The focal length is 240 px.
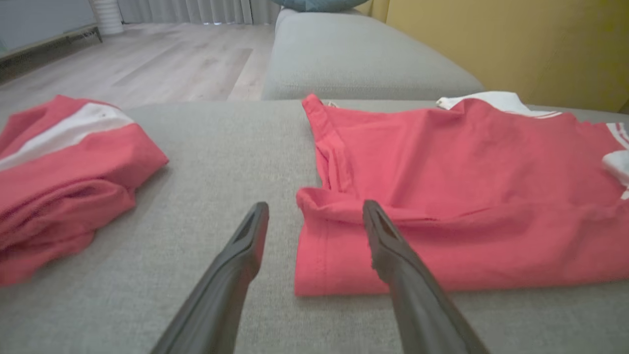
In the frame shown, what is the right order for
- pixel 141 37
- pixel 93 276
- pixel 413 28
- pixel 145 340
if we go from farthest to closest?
pixel 141 37
pixel 413 28
pixel 93 276
pixel 145 340

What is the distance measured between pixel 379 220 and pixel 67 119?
0.900ft

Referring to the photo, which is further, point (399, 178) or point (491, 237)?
point (399, 178)

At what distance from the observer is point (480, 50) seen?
643mm

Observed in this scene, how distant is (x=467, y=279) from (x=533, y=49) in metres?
0.64

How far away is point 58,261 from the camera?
0.16 m

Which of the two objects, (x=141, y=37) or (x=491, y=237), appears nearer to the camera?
(x=491, y=237)

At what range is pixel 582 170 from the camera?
21.9 cm

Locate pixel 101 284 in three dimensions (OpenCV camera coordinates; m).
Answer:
(-0.135, 0.062, 0.147)

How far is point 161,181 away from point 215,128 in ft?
0.34

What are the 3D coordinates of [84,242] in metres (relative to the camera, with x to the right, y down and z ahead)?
(-0.163, 0.039, 0.163)

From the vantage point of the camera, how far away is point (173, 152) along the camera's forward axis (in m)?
0.25

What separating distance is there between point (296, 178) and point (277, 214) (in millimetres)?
44

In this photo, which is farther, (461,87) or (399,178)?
(461,87)

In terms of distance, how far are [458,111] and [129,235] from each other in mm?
340

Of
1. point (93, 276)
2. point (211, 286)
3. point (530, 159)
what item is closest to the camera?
point (211, 286)

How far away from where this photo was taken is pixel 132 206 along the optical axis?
0.607ft

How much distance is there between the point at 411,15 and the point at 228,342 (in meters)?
1.34

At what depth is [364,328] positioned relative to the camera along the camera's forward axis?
0.437ft

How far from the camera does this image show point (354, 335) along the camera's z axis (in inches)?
5.15

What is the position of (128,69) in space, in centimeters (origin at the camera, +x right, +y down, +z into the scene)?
(-127.5, -81.4, 158.8)

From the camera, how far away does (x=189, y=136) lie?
275 millimetres

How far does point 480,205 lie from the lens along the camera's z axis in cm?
18.5
